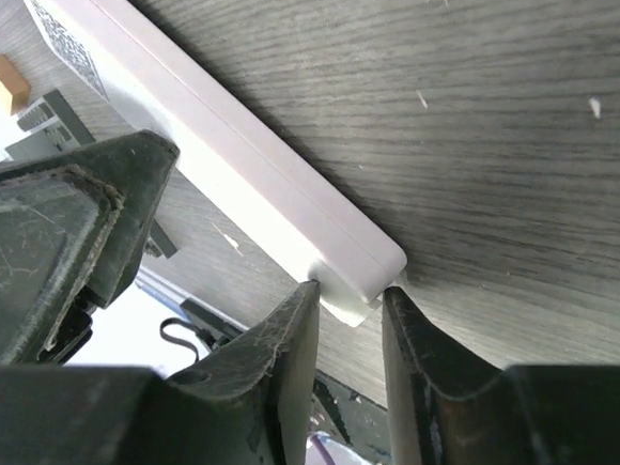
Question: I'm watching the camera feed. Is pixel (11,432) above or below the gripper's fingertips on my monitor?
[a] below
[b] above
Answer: a

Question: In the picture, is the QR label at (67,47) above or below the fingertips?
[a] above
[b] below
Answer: a

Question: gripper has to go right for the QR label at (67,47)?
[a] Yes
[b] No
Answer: b

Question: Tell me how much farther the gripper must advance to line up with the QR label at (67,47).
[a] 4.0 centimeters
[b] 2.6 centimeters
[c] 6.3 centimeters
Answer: c

